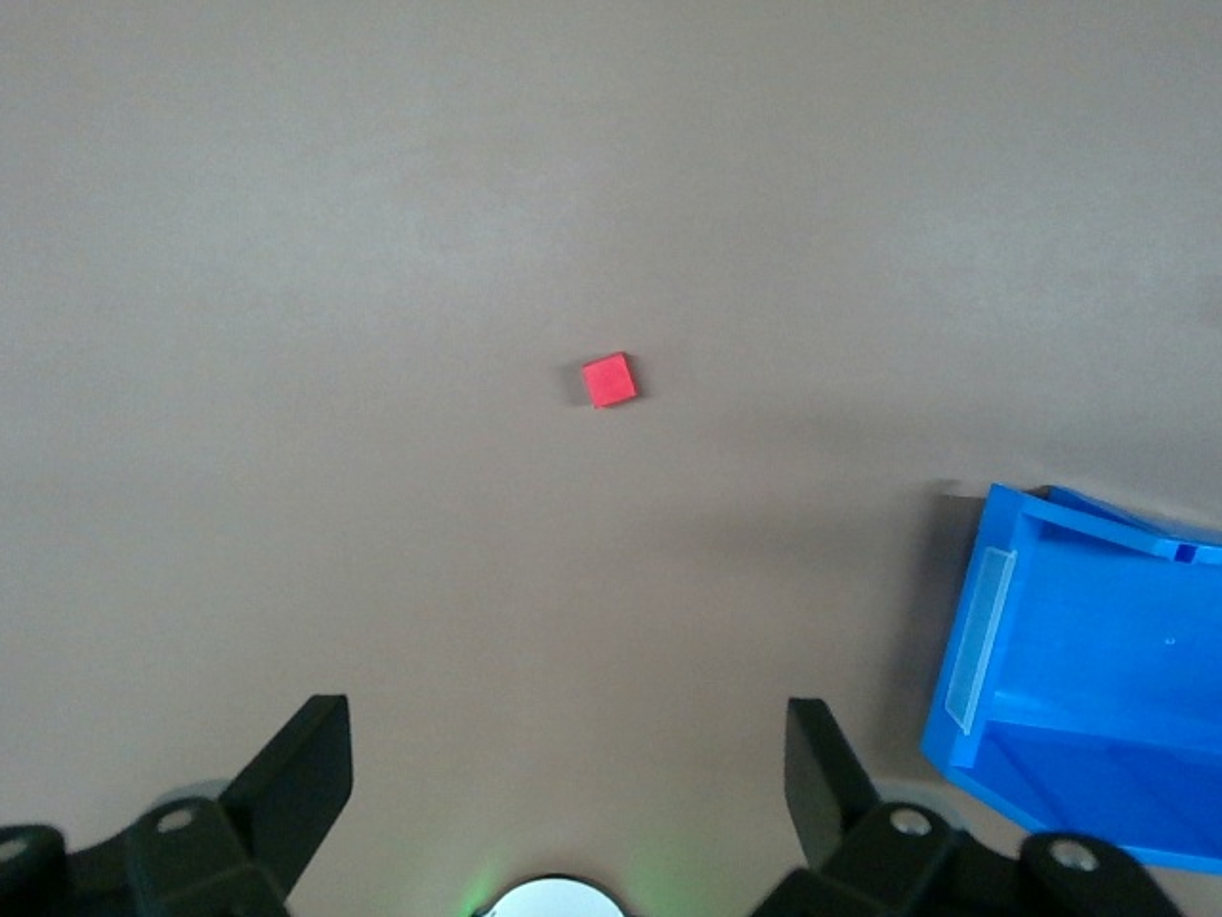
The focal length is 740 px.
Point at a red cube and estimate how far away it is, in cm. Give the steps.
Position in the image: (608, 381)
Edges: (586, 389), (633, 373)
Apparent size = √((633 − 586)² + (389 − 373)²) = 50 px
True size ≈ 3.9 cm
Distance = focal length × true size ÷ apparent size = 740 × 3.9 ÷ 50 = 57.7 cm
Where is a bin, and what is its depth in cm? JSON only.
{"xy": [1070, 669], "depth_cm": 65.2}
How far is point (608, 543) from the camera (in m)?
0.64
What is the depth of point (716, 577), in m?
0.64
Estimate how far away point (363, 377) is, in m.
0.62
